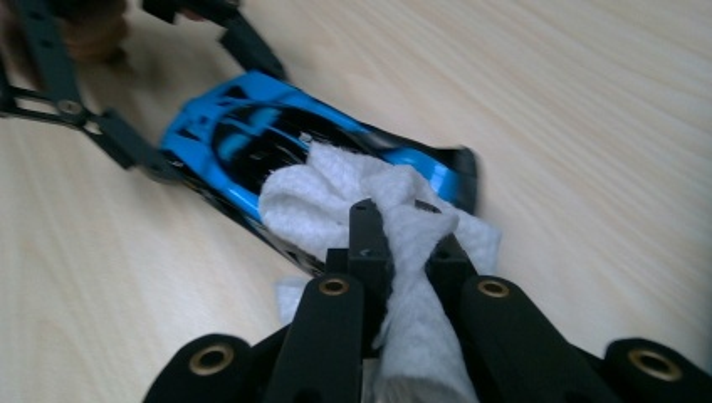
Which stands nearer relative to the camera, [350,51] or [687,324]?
[687,324]

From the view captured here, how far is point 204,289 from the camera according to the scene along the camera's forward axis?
15.1cm

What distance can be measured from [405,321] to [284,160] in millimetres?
95

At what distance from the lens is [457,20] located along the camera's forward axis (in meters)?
0.23

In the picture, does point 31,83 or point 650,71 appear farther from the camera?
point 650,71

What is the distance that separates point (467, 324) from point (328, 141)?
0.10 m

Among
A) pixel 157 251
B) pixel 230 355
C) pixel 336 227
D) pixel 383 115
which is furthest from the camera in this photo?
pixel 383 115

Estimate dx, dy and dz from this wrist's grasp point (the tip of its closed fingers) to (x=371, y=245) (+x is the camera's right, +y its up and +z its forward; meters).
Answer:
(-0.005, -0.003, -0.033)

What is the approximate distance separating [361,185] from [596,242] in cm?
10.7

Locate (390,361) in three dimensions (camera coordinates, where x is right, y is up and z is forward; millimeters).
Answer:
(6, -29, 65)

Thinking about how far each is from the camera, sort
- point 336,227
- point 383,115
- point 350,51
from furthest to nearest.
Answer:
point 350,51 > point 383,115 > point 336,227

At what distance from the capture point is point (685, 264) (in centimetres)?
14.2

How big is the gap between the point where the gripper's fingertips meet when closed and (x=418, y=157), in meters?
0.03

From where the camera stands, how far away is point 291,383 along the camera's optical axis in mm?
48

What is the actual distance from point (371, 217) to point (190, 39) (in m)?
0.21

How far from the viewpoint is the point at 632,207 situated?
155 millimetres

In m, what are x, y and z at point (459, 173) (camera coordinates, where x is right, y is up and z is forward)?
(0.034, 0.009, 0.121)

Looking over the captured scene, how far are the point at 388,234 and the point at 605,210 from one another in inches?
4.70

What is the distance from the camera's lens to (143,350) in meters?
0.14

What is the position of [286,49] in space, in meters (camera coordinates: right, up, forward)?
(-0.043, 0.094, 0.225)

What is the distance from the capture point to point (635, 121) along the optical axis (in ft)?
0.58

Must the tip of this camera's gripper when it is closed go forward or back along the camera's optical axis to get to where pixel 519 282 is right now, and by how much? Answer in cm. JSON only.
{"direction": "forward", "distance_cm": 3.1}

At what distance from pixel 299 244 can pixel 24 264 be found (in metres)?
0.14

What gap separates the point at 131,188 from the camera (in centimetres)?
18.0

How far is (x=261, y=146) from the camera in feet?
0.51

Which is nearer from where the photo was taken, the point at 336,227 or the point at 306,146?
the point at 336,227

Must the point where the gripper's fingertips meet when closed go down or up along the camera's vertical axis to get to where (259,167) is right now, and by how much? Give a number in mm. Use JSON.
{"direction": "up", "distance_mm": 20}
